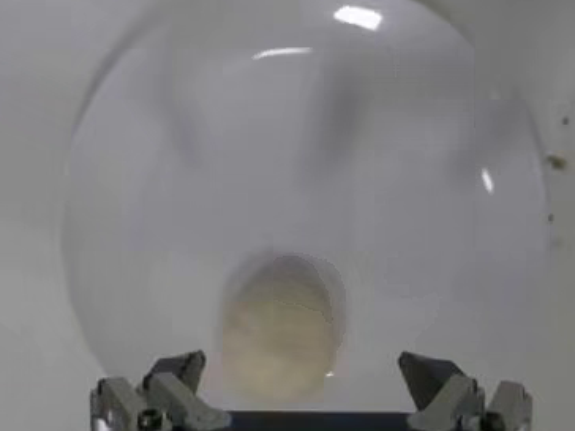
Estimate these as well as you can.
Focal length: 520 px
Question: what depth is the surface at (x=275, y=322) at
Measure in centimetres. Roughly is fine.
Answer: About 35 cm.

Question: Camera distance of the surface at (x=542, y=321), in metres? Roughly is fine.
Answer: Its depth is about 0.37 m.

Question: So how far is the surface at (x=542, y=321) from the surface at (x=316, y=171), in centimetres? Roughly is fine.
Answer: Approximately 20 cm.

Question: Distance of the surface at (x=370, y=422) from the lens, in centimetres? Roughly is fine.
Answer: Depth: 16 cm.

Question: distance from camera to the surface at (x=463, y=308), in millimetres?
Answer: The surface at (x=463, y=308) sits about 352 mm away.

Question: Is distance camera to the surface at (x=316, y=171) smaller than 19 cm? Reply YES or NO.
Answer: NO

